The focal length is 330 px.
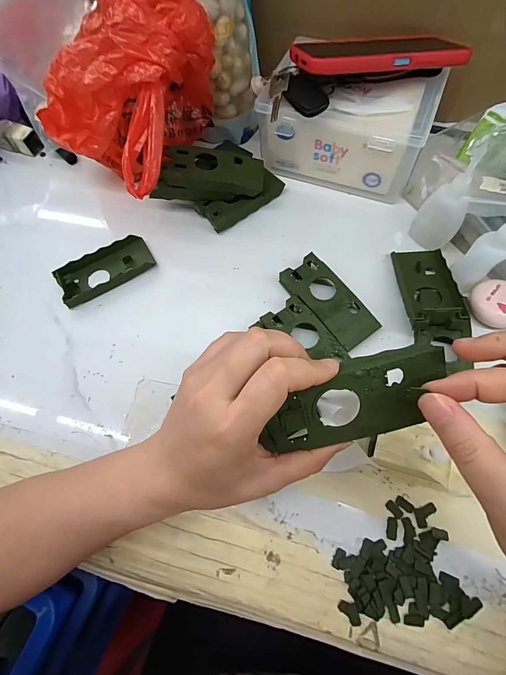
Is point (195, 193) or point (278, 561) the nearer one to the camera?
point (278, 561)

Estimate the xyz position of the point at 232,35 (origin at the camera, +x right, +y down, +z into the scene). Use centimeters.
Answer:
(-2.2, -32.1, 35.0)

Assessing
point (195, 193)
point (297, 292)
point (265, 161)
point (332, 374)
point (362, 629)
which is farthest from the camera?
point (265, 161)

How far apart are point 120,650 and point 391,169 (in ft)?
2.674

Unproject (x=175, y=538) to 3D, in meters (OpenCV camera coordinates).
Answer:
(-0.062, 0.161, 0.262)

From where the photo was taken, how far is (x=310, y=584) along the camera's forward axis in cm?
25.0

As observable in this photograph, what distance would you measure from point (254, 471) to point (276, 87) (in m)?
0.374

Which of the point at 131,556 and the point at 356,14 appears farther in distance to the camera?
the point at 356,14

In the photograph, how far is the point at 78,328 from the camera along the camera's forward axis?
0.352 meters

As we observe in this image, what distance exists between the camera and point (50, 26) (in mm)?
373

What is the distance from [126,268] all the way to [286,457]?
0.923 ft

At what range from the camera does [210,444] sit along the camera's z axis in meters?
0.168

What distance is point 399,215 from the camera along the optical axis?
1.252 ft

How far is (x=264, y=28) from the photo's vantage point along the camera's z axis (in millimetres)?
384

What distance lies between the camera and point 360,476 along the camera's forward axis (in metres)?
0.277

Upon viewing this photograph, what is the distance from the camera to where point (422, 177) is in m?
0.382

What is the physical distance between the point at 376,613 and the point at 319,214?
379mm

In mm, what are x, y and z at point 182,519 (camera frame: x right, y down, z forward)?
(-57, 147, 267)

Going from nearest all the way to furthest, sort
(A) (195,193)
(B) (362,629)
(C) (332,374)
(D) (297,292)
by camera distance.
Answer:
(C) (332,374), (B) (362,629), (D) (297,292), (A) (195,193)

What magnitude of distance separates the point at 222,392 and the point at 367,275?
0.823ft

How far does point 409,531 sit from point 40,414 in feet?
1.117

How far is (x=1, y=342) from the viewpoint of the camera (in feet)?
1.144

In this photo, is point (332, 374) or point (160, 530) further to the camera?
point (160, 530)
